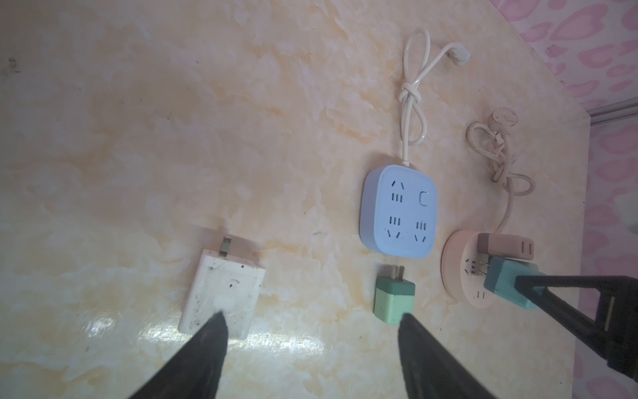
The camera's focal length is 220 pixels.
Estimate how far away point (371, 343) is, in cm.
27.0
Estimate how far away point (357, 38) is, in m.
0.28
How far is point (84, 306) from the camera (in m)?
0.17
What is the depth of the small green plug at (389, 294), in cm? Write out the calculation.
Actual size ≈ 4.6 cm
Opposite edges: (375, 293), (414, 297)
Size in the image = √((414 - 375)² + (297 - 293)²) = 39 px
Depth = focal length × actual size / size in the image = 220 × 4.6 / 39 = 25.9 cm
